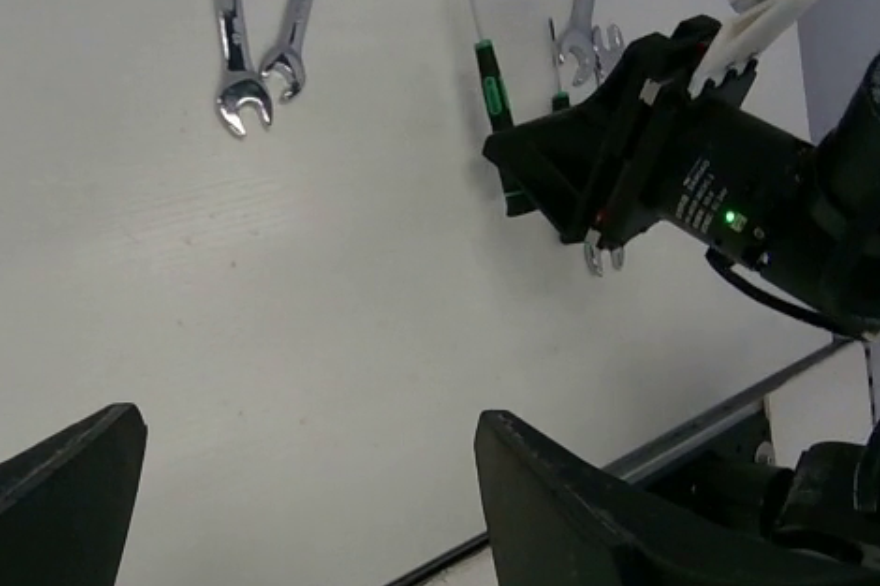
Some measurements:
If I tell the robot to shift its gripper rightward in the camera frame, will that help it reach the long silver wrench at pixel column 575, row 45?
yes
If the robot was trying to centre the long silver wrench at pixel column 575, row 45, did its aim overshoot to the right?
no
